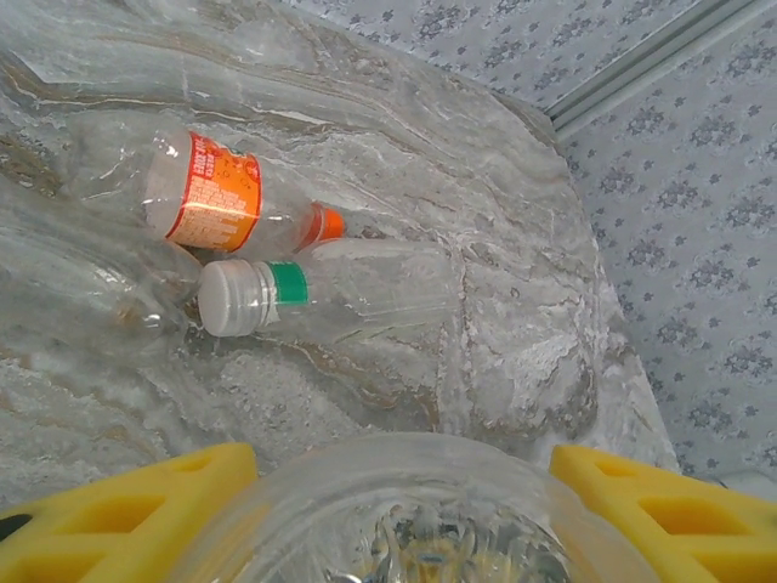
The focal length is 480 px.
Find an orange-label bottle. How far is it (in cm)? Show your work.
Location: (220, 211)
Edge pixels: (208, 247), (230, 150)
Size in pixels = √((230 − 208)² + (247 − 150)²) = 99 px
Physical size ≈ 5.3 cm
Distance = focal length × physical size ÷ size in pixels = 480 × 5.3 ÷ 99 = 25.7 cm
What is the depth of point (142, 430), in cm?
23.2
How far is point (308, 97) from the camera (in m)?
0.39
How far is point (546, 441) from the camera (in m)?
0.43
